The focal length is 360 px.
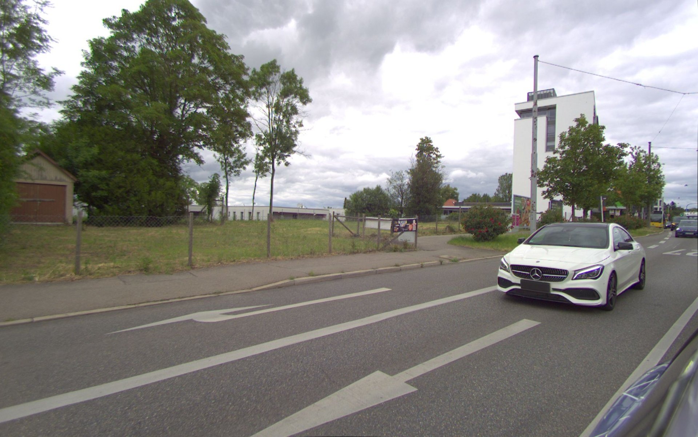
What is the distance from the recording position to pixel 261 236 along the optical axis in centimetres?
1656

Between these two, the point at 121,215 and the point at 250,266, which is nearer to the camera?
the point at 250,266

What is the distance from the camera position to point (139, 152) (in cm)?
2231

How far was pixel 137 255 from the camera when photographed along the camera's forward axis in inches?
401

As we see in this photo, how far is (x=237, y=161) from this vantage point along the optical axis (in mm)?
38360

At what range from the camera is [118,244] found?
12127 mm

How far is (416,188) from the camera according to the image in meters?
59.1

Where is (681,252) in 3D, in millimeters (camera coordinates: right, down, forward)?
(14531, 1594, 15556)

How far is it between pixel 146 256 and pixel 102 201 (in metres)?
14.1

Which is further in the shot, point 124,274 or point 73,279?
point 124,274

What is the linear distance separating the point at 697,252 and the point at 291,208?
52657 mm

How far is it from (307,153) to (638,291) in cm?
2946

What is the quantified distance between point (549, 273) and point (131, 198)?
22030 mm

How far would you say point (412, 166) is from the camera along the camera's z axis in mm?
61224

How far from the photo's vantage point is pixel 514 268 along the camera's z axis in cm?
648

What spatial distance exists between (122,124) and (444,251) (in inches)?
925

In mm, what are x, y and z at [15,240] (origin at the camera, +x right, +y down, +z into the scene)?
(-10724, 816, 11786)

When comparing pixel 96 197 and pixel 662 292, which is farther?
pixel 96 197

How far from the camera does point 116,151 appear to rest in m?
21.0

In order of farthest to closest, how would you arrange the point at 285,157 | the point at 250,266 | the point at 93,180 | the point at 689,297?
the point at 285,157
the point at 93,180
the point at 250,266
the point at 689,297

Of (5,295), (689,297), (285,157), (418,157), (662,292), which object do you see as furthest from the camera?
(418,157)

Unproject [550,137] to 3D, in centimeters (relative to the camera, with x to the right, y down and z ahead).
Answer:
(4099, -1469, 7173)

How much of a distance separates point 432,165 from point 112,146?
156 ft
